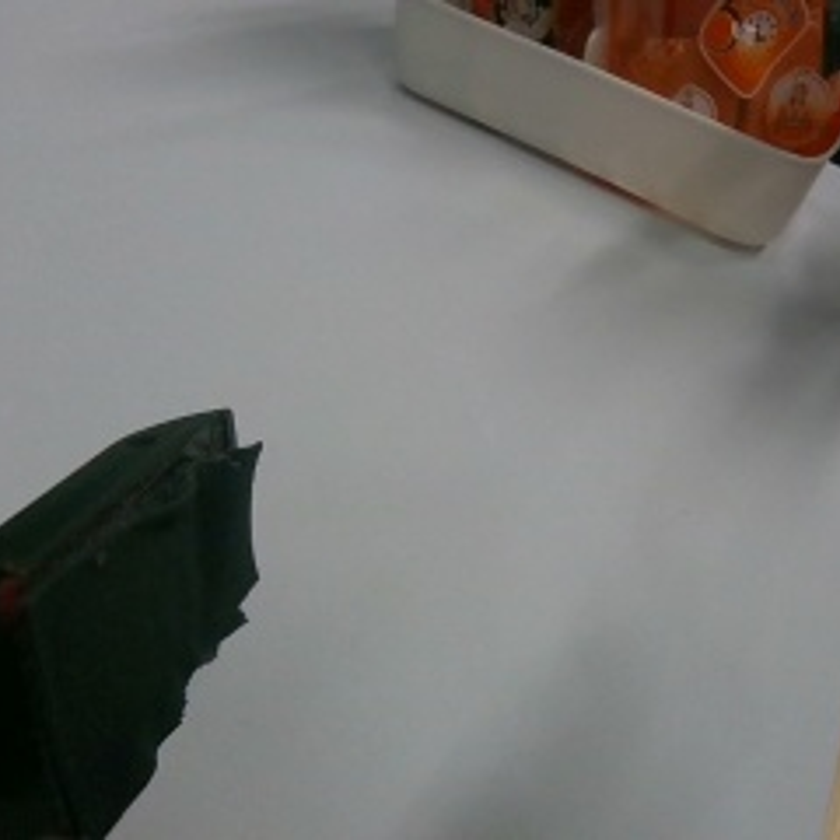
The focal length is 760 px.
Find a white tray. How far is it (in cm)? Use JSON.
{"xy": [708, 173], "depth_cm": 33.7}
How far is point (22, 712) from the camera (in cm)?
5.8
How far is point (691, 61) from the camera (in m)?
0.335
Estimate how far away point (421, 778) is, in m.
0.149
